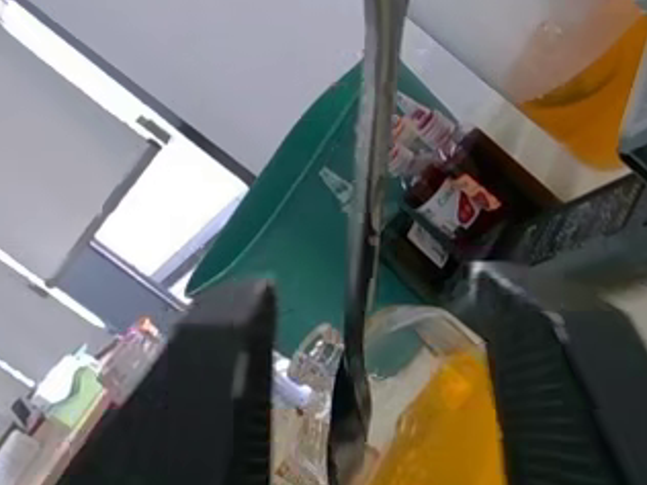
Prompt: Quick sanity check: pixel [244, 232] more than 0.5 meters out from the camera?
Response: yes

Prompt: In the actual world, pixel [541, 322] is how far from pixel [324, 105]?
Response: 0.686 meters

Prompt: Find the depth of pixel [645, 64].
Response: 0.374 meters

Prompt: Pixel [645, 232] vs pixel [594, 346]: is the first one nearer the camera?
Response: no

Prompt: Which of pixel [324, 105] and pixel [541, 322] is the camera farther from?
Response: pixel [324, 105]

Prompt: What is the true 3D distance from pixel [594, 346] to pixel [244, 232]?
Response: 0.644 meters

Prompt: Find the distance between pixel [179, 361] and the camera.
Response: 0.073 meters

